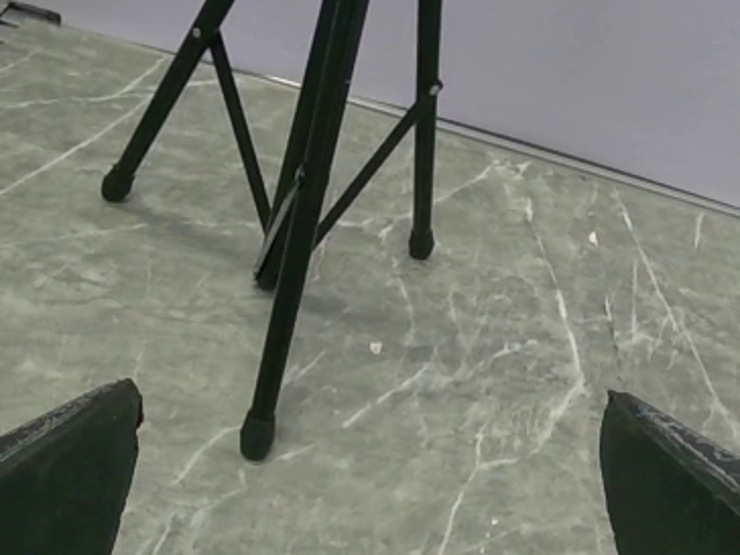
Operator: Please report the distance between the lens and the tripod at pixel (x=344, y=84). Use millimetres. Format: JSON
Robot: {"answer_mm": 363}
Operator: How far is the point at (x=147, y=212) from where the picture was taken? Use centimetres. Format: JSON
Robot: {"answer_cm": 55.1}
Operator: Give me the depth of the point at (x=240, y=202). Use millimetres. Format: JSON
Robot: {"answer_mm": 584}
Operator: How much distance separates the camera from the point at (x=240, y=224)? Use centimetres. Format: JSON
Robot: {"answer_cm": 56.8}
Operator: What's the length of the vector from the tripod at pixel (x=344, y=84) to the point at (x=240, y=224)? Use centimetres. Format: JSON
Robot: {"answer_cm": 22.5}
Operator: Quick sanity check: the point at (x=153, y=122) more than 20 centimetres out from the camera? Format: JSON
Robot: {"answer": true}
